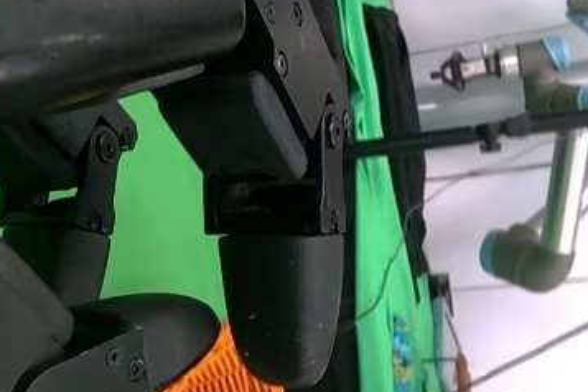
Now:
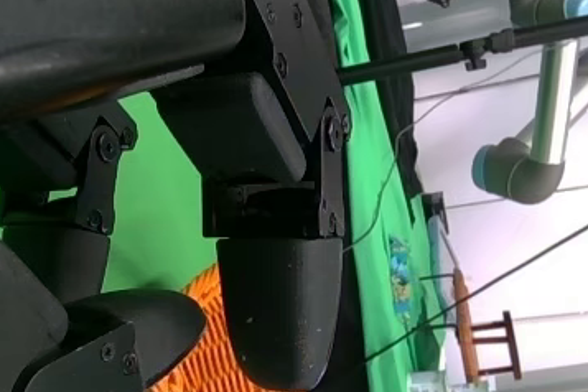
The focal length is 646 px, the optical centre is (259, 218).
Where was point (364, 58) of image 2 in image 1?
[378, 133]
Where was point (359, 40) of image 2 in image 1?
[374, 115]
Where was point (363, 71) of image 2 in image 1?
[376, 146]
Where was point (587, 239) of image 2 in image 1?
out of view
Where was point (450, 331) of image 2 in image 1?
out of view
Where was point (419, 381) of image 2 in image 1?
out of view
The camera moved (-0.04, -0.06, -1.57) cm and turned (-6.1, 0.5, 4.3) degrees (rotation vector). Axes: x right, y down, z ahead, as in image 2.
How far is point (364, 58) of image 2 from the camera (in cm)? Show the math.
Match in image 1: (378, 133)
Lens distortion: small
Without the rotation = (378, 133) rotated by (6.1, -0.5, -4.3) degrees = (365, 53)
Disparity in y = 53 - 58 = -5 px, too small to triangulate
Depth by eye ≈ 98.5 cm
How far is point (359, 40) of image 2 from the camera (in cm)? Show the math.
Match in image 1: (374, 115)
Lens distortion: small
Without the rotation = (374, 115) rotated by (6.1, -0.5, -4.3) degrees = (360, 35)
Disparity in y = 35 - 40 = -5 px, too small to triangulate
Depth by eye ≈ 96.4 cm
